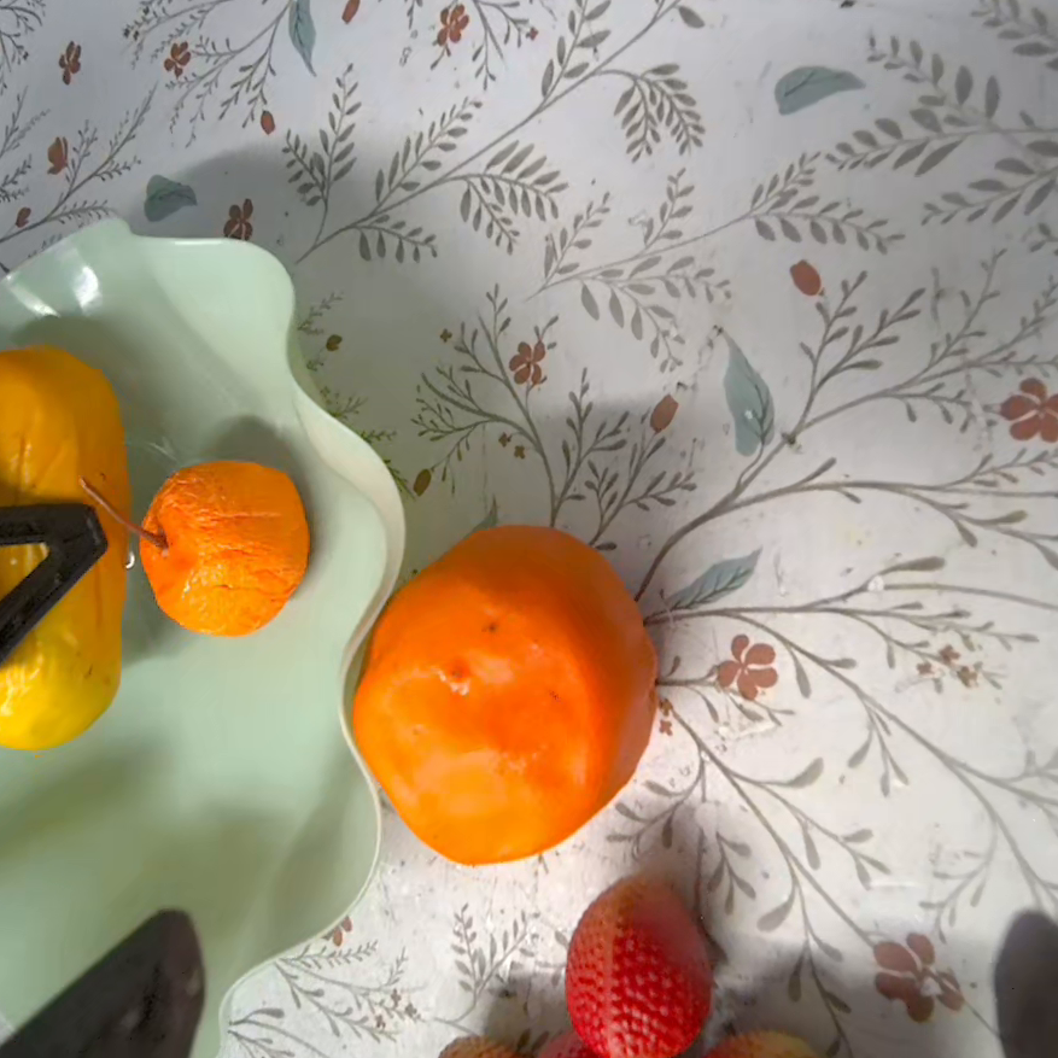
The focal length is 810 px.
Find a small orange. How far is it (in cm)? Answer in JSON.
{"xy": [224, 548], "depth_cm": 24.6}
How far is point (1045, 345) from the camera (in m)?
0.187
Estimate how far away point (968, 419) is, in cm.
19.3
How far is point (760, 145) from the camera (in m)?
0.220
